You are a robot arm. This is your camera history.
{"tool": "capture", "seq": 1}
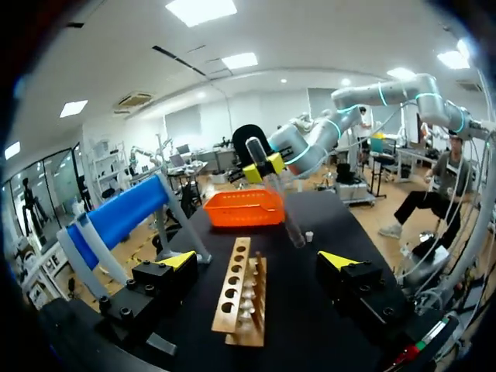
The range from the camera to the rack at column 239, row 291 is twenty-four centimetres.
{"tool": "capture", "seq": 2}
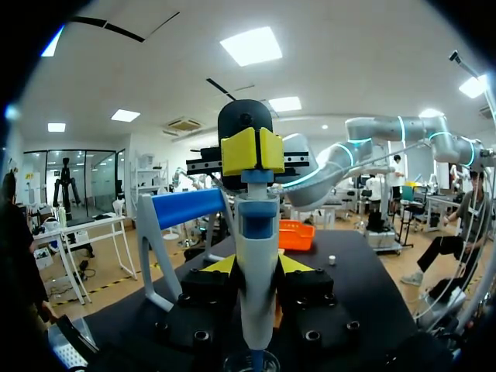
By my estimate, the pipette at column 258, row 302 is ten centimetres from the camera.
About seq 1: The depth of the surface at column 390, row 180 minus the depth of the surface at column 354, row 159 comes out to fifty-seven centimetres.
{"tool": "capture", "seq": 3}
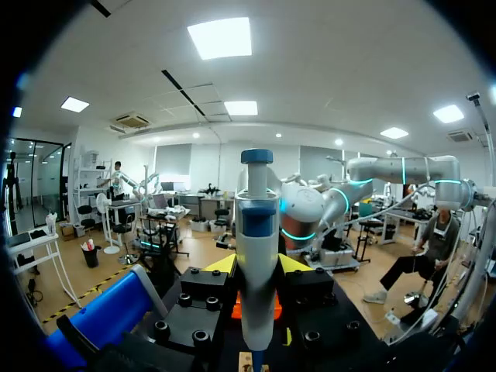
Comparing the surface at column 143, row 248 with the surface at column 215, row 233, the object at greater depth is the surface at column 215, row 233.
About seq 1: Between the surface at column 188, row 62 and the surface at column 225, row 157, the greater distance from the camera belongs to the surface at column 225, row 157.
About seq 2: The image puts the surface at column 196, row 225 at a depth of three hundred twenty-four centimetres.
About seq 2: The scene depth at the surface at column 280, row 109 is three hundred thirty centimetres.
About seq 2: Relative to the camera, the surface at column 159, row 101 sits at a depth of two hundred thirty-eight centimetres.
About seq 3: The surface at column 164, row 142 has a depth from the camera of four hundred eighty-five centimetres.
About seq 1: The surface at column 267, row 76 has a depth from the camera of three hundred twenty-six centimetres.
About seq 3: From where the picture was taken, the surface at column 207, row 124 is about three hundred sixty-one centimetres away.
